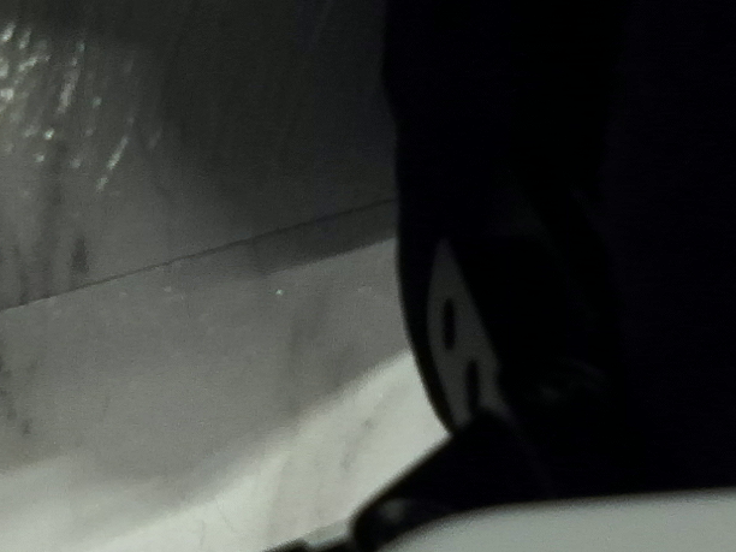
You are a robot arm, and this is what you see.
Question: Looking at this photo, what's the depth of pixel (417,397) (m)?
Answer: 0.279 meters

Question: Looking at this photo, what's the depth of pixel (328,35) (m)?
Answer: 0.191 meters

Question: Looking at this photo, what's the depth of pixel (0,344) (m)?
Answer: 0.182 meters

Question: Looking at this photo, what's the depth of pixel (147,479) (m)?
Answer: 0.230 meters

